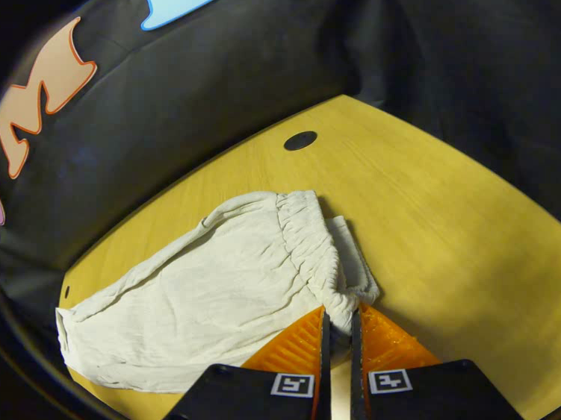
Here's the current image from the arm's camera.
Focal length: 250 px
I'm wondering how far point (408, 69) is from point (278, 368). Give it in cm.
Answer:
about 65.2 cm
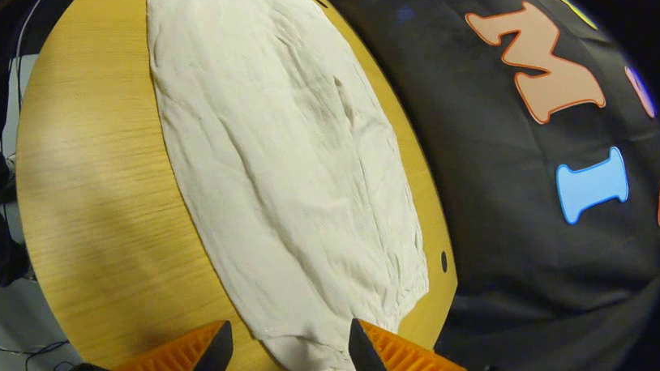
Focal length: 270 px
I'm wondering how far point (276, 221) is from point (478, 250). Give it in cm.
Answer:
about 66.8 cm
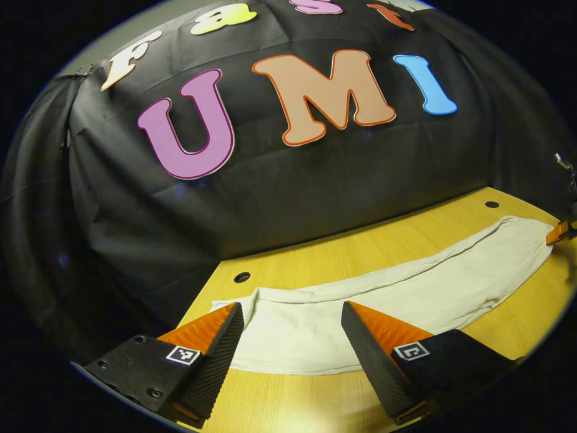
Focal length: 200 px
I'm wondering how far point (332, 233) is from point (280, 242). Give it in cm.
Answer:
about 16.6 cm
